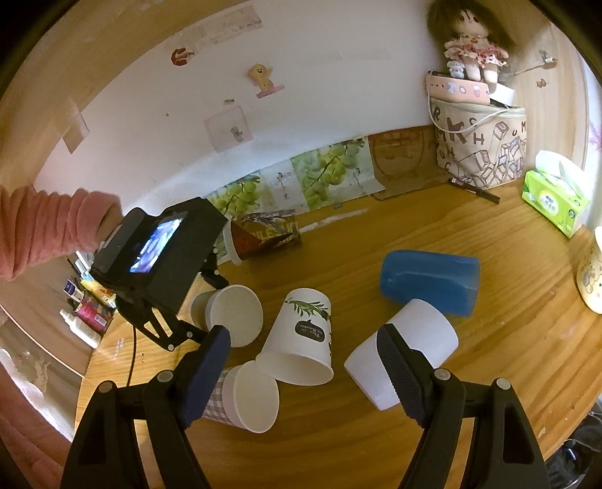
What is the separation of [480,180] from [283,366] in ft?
1.44

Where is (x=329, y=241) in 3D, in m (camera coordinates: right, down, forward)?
(0.038, -0.038, 0.360)

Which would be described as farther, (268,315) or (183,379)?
(268,315)

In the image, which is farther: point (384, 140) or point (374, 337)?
point (384, 140)

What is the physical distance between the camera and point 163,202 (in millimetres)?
401

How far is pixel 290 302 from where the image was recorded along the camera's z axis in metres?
0.23

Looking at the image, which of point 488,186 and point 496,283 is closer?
point 496,283

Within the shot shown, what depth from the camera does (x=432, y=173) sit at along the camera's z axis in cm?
40.4

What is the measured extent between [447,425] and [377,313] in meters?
0.21

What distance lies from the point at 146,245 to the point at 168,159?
0.955ft

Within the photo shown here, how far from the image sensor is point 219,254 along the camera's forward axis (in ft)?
1.42

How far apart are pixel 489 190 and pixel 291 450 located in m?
0.50

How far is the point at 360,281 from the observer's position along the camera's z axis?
288 mm

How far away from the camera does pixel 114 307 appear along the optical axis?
44.5 centimetres

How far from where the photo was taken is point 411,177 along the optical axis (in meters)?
0.41

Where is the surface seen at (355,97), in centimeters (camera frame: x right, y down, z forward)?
(9.0, -30.2, 32.9)

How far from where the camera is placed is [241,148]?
1.209ft

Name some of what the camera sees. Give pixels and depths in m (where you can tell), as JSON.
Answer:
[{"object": "dark printed cup", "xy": [263, 234], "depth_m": 0.340}, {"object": "green tissue box", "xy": [553, 203]}, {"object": "lettered bag", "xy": [481, 147], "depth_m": 0.272}, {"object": "mug", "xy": [594, 274]}, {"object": "blue cup", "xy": [429, 282], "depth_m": 0.193}, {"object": "plain white cup", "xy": [430, 332], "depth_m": 0.161}]
